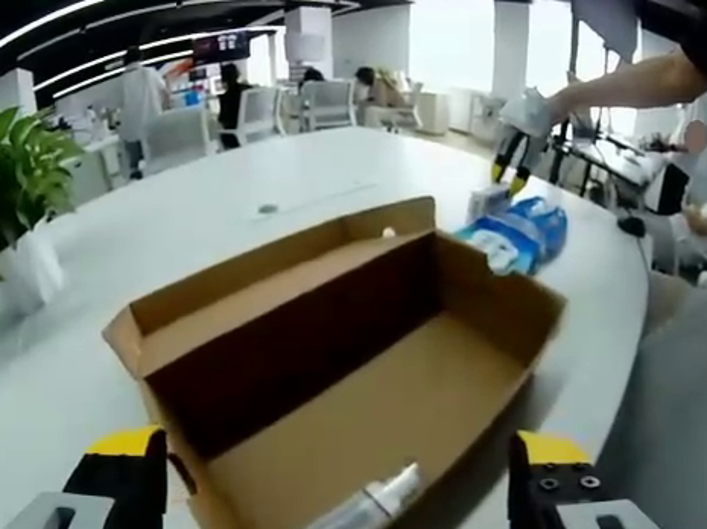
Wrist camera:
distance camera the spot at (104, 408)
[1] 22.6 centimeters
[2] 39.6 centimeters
[1] 22.6 centimeters
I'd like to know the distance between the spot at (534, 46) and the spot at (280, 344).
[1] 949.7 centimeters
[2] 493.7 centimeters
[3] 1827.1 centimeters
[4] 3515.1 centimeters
[2] 493.7 centimeters
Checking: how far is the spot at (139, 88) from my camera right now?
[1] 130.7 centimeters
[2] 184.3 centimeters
[2] 184.3 centimeters
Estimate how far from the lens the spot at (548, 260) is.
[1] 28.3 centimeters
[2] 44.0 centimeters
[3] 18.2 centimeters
[2] 44.0 centimeters
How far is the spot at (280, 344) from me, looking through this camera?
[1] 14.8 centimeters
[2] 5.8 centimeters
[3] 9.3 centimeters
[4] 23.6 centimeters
[4] 23.6 centimeters
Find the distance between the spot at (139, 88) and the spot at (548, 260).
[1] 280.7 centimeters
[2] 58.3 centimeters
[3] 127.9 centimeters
[1] 280.7 centimeters
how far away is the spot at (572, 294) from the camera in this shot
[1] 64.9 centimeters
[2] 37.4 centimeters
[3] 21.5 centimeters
[2] 37.4 centimeters
